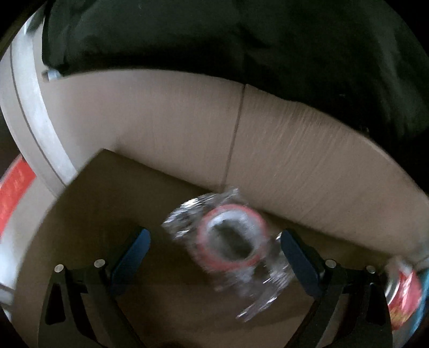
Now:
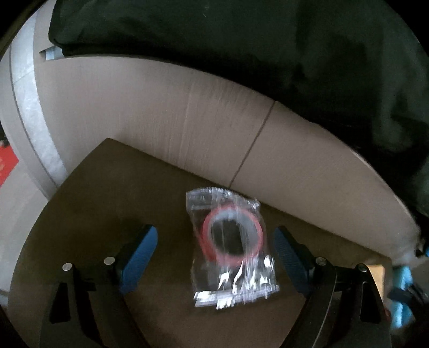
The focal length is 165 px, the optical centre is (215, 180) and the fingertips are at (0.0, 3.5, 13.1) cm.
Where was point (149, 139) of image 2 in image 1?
[139, 148]
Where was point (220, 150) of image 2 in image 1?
[203, 150]
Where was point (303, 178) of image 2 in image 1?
[302, 175]
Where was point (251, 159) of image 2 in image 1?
[236, 156]
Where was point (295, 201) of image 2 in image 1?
[299, 204]
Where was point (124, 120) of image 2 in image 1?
[115, 130]
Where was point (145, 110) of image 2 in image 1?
[129, 118]
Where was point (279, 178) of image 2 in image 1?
[273, 177]
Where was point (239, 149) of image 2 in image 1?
[220, 147]
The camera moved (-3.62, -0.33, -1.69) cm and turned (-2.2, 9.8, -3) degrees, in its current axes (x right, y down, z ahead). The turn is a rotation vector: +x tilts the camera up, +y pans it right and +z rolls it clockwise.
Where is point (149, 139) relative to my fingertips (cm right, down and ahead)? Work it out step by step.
Same point in image 1: (139, 148)
Lens distortion: small
With the camera's turn undone = (139, 148) rotated by (2.2, -9.8, 3) degrees = (103, 133)
Parallax in x = 103 - 149 = -46 px
Pixels from centre = 103 - 215 = -112 px
Depth = (focal length * move right - pixels from centre * move ahead) / parallax = (165 * (-3.62) - (-112) * (-1.69)) / (-46) = (-597.3 - 189.28) / (-46) = -786.58 / (-46) = 17.1 cm
Right of the camera ~ -7.4 cm
Down from the camera ~ -4.6 cm
Offset = (right, down, depth) - fingertips = (-7.4, -4.6, 17.1) - (0.0, 3.5, 13.1) = (-7.4, -8.1, 4.0) cm
Between the fingers? no
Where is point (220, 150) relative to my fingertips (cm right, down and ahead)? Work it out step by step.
Same point in image 1: (203, 150)
Lens distortion: small
With the camera's turn undone = (203, 150) rotated by (2.2, -9.8, 3) degrees = (176, 141)
Parallax in x = 176 - 220 = -44 px
Pixels from centre = 176 - 215 = -39 px
Depth = (focal length * move right - pixels from centre * move ahead) / parallax = (165 * (-3.62) - (-39) * (-1.69)) / (-44) = (-597.3 - 65.91) / (-44) = -663.21 / (-44) = 15.1 cm
Right of the camera = (x - centre x) * depth / focal length = (220 - 215) * 15.1 / 165 = 0.5 cm
Down from the camera = (y - centre y) * depth / focal length = (150 - 180) * 15.1 / 165 = -2.7 cm
Offset = (right, down, depth) - fingertips = (0.5, -2.7, 15.1) - (0.0, 3.5, 13.1) = (0.5, -6.2, 2.0) cm
Between the fingers? no
